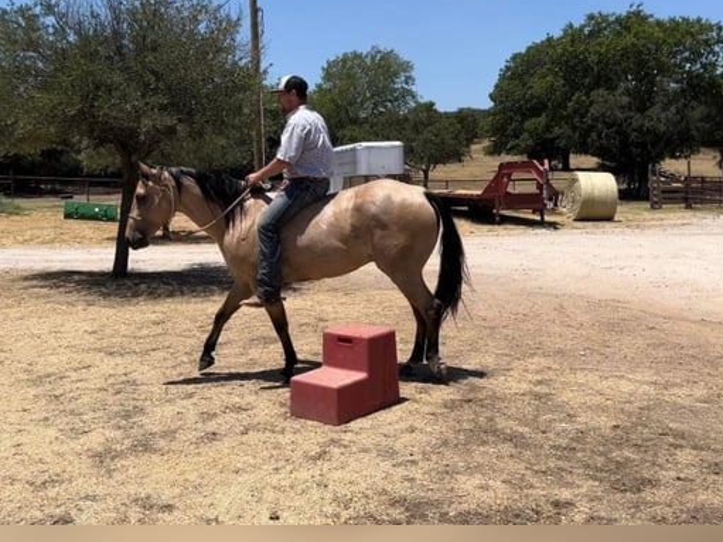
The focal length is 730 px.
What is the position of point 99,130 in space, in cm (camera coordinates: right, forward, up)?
(-447, 1226, 239)

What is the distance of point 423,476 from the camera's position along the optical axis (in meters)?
4.15

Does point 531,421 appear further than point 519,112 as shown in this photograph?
No

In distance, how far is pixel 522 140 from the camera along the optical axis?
5507cm

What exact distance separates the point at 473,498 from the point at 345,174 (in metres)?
22.1

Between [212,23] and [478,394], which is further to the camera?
[212,23]

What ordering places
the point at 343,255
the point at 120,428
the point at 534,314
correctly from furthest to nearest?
1. the point at 534,314
2. the point at 343,255
3. the point at 120,428

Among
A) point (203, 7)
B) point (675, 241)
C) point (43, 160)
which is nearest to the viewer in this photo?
point (203, 7)

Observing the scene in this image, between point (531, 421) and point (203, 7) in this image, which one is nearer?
point (531, 421)

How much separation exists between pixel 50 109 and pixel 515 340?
8.29 m

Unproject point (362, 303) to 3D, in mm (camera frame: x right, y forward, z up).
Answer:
(17, 10565, -462)

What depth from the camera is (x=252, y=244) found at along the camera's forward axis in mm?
6275

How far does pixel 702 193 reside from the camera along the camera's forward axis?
111ft

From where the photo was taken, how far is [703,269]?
13681 millimetres

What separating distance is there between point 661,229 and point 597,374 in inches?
700

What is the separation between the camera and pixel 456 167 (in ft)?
222

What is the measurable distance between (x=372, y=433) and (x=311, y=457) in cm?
60

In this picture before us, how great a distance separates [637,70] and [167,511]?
46.0 metres

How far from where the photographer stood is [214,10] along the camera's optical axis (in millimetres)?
12886

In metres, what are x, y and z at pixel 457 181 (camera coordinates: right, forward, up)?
(6.13, 46.72, 5.70)

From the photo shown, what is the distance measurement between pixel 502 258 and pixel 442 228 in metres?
10.1

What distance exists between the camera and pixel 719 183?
113ft

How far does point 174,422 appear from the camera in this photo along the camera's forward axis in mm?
5202
